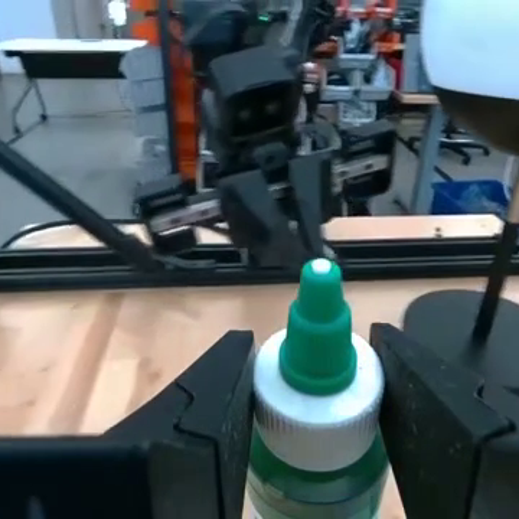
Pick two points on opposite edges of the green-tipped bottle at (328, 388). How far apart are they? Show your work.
True span ≈ 2.4 cm
Edge pixels: (254, 388), (382, 388)
Span in pixels = 382 - 254 = 128 px
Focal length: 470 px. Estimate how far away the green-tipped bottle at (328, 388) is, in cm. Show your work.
Depth = focal length · true span / span in pixels = 470 · 2.4 / 128 = 8.8 cm
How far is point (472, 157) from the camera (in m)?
3.500
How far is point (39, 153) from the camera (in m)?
3.593
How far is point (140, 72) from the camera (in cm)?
232.3
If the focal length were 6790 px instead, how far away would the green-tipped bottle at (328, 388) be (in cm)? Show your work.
Depth = focal length · true span / span in pixels = 6790 · 2.4 / 128 = 127.3 cm
